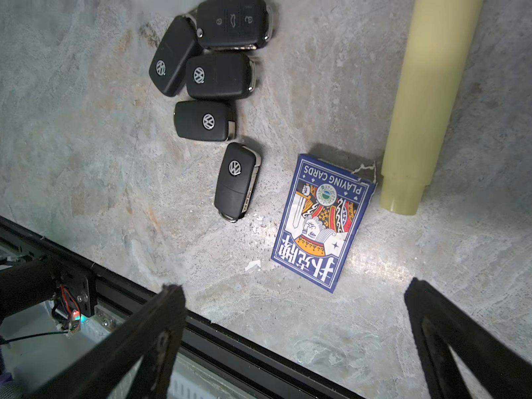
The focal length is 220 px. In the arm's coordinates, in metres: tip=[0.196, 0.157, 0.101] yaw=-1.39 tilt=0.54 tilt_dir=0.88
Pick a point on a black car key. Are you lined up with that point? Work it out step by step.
Black car key: pixel (242, 160)
Going straight down, the gripper lands at: (334, 262)
Offset right in the image ≈ -0.083 m
Offset up in the image ≈ 0.075 m
Image right, in the arm's axes = (cos(yaw), sin(yaw)) = (cos(-1.39), sin(-1.39)) = (0.180, -0.984)
Image up, in the arm's axes = (-sin(yaw), cos(yaw)) = (0.984, 0.180)
Move = offset right × image right + offset up × image up = -0.083 × (0.180, -0.984) + 0.075 × (0.984, 0.180) = (0.059, 0.095) m
Goal = tip + move = (0.196, 0.157) + (0.059, 0.095) = (0.255, 0.252) m
Length of the move = √(0.059² + 0.095²) = 0.112 m
Lined up (within 0.02 m)? 0.112 ≥ 0.02, so no
